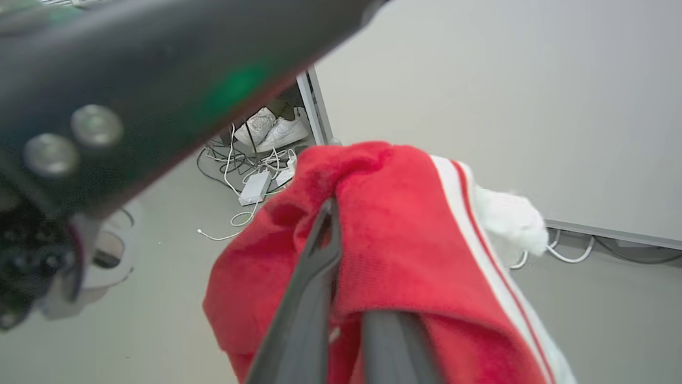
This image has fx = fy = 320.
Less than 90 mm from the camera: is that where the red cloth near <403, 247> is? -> Yes
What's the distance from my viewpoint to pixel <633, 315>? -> ~522 mm
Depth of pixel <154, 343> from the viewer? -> ~760 mm
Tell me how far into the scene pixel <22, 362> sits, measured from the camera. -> ~824 mm
